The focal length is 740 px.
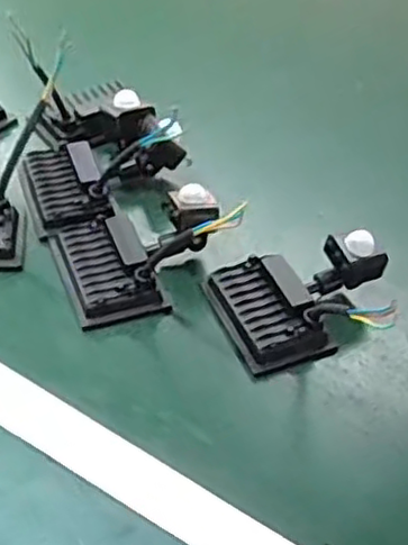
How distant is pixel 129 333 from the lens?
0.583 m

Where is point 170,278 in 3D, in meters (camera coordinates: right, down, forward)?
(-0.028, 0.007, 0.630)

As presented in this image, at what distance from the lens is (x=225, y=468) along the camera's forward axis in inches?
19.52

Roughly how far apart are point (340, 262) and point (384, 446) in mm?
148

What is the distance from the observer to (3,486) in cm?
46.8

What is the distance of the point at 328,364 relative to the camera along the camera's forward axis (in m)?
0.568

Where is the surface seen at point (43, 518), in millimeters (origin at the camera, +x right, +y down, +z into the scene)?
(-102, 155, 451)

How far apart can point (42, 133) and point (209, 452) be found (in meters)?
0.378

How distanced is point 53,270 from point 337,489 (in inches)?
11.69

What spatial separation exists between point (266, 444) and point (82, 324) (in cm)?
17.7

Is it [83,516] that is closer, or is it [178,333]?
[83,516]

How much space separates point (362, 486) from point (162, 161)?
0.338 meters

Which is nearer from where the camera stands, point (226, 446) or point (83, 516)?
point (83, 516)

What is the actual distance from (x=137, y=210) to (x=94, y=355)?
0.565 feet

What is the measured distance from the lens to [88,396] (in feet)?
1.722

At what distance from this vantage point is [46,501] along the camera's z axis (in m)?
0.460

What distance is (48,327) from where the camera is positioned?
58.2 cm

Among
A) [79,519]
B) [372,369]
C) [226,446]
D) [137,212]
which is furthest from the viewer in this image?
[137,212]

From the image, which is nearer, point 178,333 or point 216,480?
point 216,480

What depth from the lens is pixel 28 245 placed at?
2.136ft

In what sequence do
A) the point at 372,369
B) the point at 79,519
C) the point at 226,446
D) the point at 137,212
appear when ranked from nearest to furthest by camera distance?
the point at 79,519
the point at 226,446
the point at 372,369
the point at 137,212

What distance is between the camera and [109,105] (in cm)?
70.5

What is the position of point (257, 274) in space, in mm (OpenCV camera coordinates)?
(44, 3, 602)
